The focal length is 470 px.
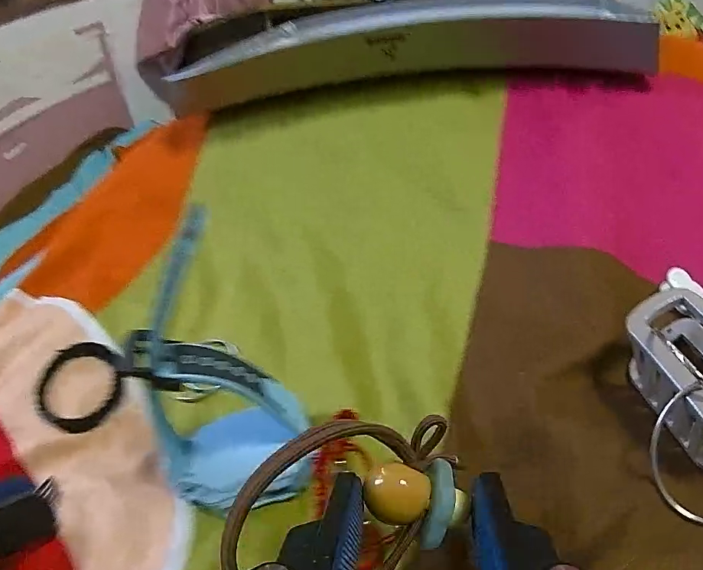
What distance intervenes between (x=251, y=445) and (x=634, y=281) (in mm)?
161

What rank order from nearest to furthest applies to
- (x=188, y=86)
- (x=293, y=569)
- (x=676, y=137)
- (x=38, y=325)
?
(x=293, y=569) < (x=676, y=137) < (x=38, y=325) < (x=188, y=86)

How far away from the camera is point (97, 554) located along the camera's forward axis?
0.413ft

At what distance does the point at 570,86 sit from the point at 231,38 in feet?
3.618

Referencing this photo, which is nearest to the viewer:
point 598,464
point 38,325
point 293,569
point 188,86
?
point 293,569

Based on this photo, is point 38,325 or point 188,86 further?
point 188,86

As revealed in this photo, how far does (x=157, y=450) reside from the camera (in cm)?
18.1

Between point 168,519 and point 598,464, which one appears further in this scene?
point 168,519

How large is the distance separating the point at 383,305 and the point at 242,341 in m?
0.070

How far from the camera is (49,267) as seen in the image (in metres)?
0.306

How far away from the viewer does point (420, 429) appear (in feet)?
0.470

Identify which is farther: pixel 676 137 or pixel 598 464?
pixel 676 137

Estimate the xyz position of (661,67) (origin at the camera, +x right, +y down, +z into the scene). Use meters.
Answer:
(0.193, -0.155, 0.236)

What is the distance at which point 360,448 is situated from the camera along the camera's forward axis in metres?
0.158

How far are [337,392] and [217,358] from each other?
0.055 meters

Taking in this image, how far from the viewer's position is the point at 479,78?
0.254m

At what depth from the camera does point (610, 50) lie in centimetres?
21.3

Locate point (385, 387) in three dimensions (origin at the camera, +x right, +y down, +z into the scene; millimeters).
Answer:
(13, 39, 176)

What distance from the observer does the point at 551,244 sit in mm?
189

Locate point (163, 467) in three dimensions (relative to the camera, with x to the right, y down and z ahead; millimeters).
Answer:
(-79, 71, 172)

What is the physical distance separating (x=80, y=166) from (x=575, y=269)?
108.4cm

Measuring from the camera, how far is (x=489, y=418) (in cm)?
14.7

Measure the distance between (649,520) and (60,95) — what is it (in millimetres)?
1292
